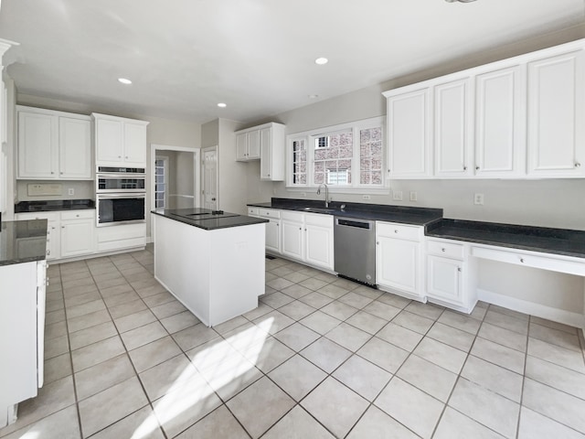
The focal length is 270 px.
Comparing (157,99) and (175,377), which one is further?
(157,99)

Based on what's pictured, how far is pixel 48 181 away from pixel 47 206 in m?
0.40

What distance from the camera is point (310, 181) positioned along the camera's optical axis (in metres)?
4.54

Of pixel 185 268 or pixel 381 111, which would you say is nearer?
pixel 185 268

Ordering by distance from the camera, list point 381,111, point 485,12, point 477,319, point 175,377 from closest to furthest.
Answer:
point 175,377, point 485,12, point 477,319, point 381,111

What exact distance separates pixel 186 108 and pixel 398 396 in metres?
4.97

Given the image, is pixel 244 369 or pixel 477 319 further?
pixel 477 319

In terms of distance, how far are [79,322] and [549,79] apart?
177 inches

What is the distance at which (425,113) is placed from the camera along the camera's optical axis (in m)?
2.84

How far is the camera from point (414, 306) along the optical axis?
8.98ft

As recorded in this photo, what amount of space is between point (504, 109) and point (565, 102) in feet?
1.26

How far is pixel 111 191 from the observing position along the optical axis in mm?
4406

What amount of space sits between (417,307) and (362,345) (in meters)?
0.96

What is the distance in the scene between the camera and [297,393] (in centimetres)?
160

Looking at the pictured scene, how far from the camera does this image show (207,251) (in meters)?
2.31

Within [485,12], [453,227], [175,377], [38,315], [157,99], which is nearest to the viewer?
[38,315]

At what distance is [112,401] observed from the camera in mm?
1532

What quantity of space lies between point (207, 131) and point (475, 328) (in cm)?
563

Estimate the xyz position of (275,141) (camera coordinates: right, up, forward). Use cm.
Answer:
(-30, 139, 478)

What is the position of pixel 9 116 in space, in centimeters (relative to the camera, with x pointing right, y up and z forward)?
(-348, 126, 330)

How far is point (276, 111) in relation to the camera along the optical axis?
4.84 m

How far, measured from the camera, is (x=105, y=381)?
1.69m

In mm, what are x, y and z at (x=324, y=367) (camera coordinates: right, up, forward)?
(222, -1010, 1835)
